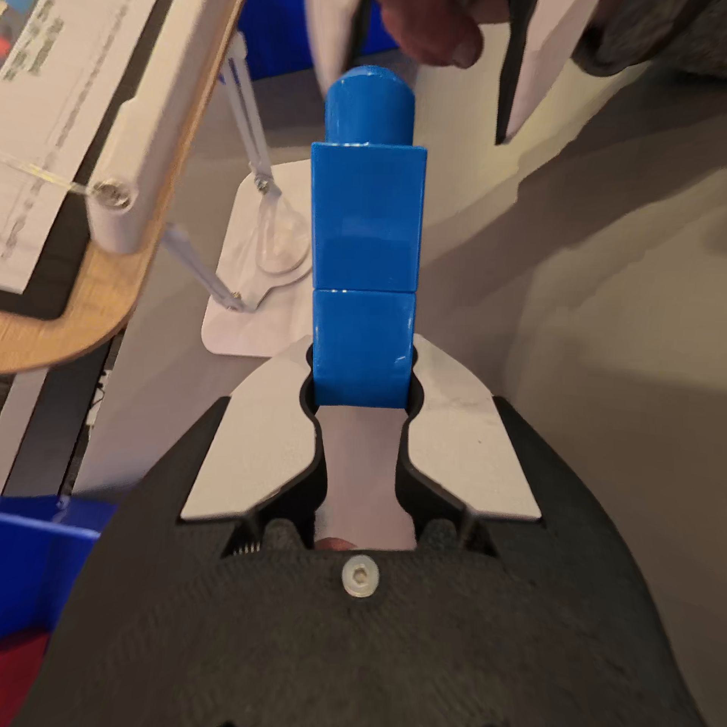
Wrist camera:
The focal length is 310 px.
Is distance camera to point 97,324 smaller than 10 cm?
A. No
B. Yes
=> A.
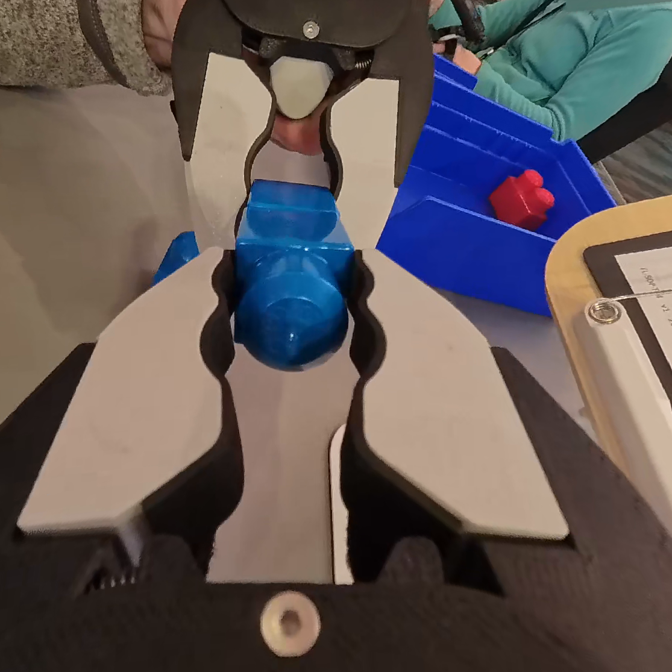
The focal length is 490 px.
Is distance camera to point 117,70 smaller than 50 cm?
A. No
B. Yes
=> B.
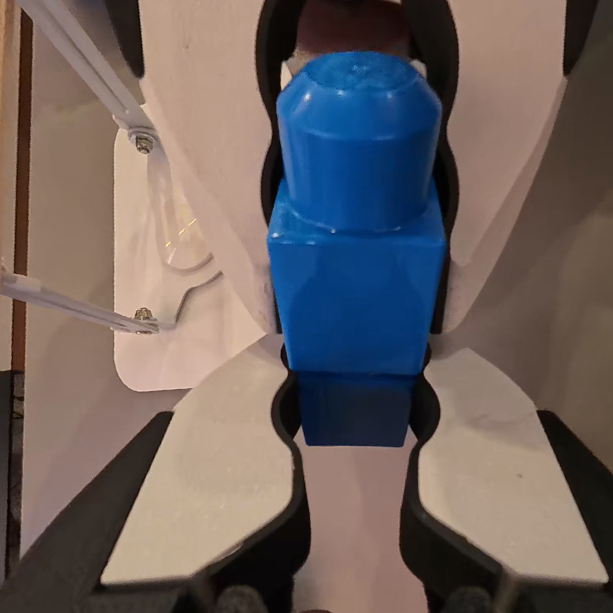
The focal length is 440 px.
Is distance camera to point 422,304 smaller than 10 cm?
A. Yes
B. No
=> A.
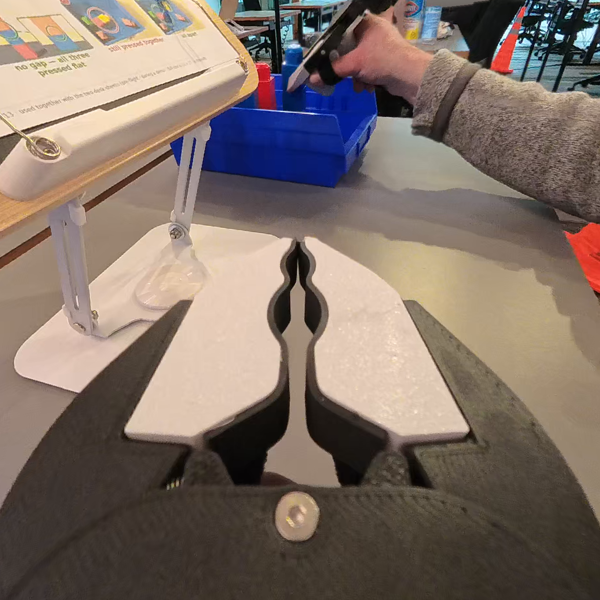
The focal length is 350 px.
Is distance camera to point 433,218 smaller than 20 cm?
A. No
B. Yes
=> A.
